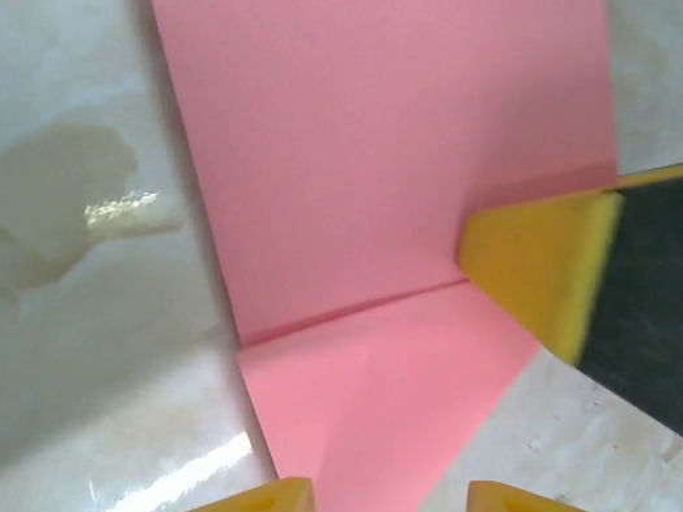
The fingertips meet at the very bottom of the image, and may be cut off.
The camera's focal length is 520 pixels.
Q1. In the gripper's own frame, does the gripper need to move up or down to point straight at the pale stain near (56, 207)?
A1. up

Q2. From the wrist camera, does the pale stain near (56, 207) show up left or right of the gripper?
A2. left

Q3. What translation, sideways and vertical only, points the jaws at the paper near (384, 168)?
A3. 0.1 inches left / 1.8 inches up

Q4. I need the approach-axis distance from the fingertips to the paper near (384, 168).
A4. 3.0 inches

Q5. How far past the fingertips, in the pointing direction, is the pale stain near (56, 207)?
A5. 1.2 inches

